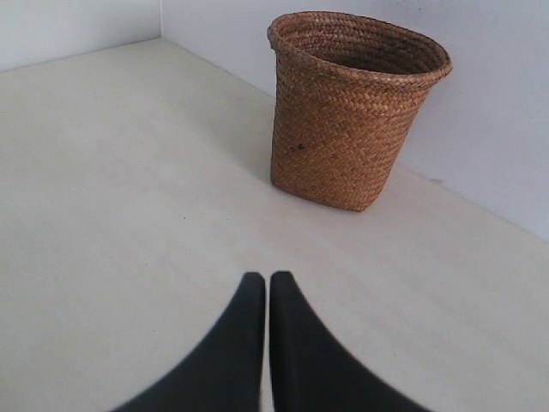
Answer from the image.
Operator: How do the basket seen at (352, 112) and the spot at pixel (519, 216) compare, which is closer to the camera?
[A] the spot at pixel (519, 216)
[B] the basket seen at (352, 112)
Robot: B
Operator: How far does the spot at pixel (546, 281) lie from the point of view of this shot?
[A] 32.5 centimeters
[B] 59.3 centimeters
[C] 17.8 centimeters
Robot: B
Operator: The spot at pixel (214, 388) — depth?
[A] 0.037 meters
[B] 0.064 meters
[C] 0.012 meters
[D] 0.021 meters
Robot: B
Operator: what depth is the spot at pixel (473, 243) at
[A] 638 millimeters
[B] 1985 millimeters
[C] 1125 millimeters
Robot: A
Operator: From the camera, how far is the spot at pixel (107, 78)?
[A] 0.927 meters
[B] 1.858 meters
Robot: A
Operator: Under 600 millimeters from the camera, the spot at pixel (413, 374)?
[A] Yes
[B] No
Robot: A
